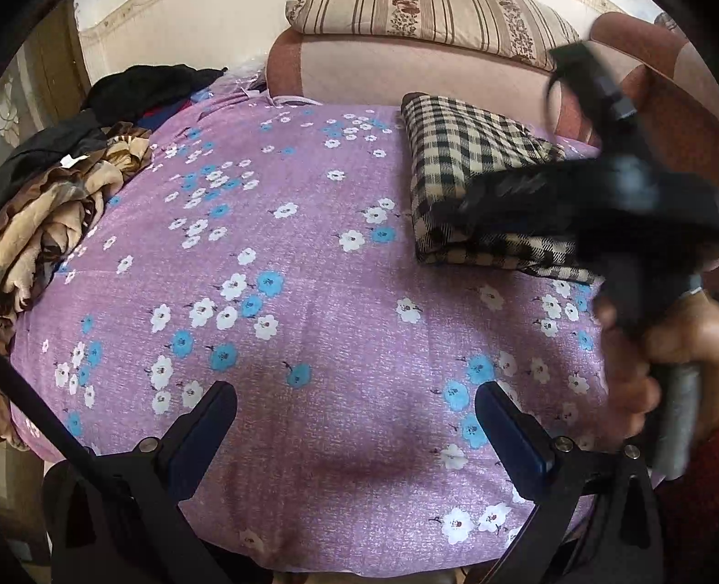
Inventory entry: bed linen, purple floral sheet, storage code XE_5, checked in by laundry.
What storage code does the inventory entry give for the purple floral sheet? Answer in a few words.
XE_5

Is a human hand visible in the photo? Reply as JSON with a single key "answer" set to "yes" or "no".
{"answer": "yes"}

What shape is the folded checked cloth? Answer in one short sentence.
The folded checked cloth is roughly rectangular.

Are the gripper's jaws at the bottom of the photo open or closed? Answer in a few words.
They are open.

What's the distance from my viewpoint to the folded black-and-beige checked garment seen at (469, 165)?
25.0cm.

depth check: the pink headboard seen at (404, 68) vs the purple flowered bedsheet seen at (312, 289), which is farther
The pink headboard.

